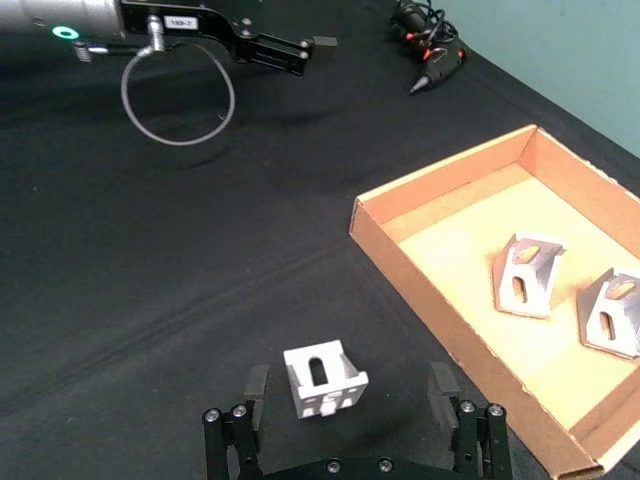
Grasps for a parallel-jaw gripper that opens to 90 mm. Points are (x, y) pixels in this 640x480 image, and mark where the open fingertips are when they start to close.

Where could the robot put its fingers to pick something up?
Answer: [[484, 271], [563, 285]]

